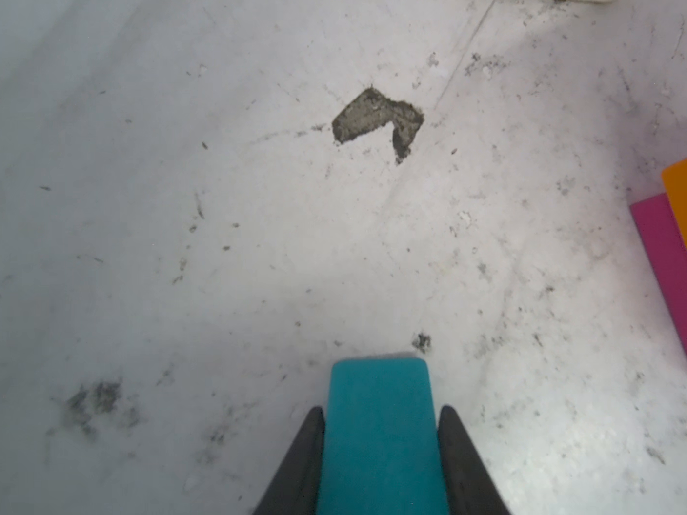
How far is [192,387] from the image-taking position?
108mm

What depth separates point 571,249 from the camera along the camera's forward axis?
10.7 cm

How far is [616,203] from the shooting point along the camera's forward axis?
0.353 feet

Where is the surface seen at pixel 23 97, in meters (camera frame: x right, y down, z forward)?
(-0.105, -0.050, 0.122)

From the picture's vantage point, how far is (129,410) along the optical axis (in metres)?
0.11

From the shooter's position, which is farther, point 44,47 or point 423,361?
point 44,47

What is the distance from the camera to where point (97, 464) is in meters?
0.11

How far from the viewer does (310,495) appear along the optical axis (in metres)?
0.07

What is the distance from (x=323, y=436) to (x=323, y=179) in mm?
73

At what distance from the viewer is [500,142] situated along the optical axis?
11.2 centimetres

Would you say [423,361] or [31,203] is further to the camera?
[31,203]

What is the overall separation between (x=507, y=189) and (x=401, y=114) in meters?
0.04

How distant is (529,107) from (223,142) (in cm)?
11.0

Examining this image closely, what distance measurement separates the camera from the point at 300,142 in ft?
0.38

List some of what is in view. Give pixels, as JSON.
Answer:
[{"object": "teal block", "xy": [381, 453]}]

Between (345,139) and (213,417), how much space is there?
3.65 inches

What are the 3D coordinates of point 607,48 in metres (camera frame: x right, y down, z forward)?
(0.104, -0.077, 0.115)
